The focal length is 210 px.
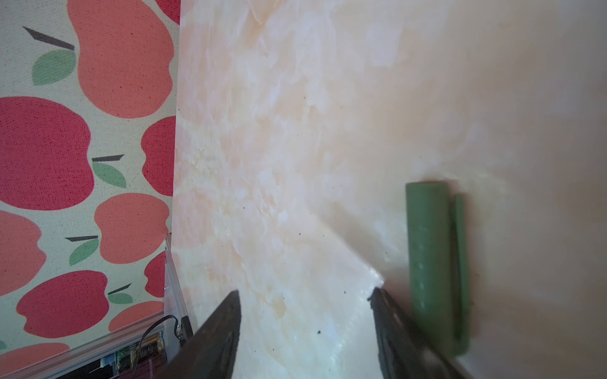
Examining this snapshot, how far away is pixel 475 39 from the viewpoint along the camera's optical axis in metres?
0.067

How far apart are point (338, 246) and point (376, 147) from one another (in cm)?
5.3

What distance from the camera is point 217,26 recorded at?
22.2cm

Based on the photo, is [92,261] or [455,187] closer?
[455,187]

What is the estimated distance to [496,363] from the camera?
68 mm

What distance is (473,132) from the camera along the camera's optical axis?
6.9 centimetres

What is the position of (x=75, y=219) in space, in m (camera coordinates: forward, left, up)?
(0.412, 0.450, -0.073)

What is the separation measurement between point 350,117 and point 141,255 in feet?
2.115

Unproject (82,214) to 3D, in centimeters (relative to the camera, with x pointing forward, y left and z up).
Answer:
(41.5, 44.1, -6.4)

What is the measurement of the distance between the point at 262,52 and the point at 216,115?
10.7 cm

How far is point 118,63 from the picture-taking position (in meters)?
0.357

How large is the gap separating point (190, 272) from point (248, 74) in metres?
0.337

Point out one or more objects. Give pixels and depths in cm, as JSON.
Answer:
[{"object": "dark green cap", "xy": [427, 249], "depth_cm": 7.5}]

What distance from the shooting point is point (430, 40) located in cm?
7.7

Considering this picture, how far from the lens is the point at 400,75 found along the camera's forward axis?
3.36 inches

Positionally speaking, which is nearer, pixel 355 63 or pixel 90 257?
pixel 355 63

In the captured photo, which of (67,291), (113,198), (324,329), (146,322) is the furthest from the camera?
(146,322)

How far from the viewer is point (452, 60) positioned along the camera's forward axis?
72 mm
